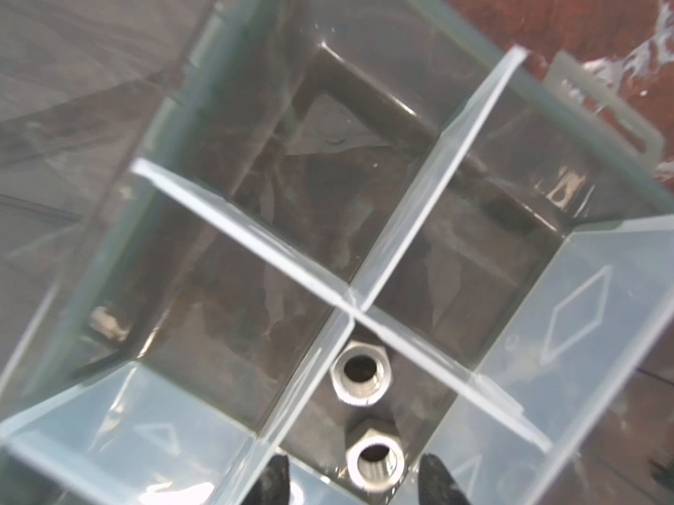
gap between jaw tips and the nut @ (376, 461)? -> 5 cm.
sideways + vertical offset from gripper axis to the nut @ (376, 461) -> Right: 1 cm and down: 4 cm.
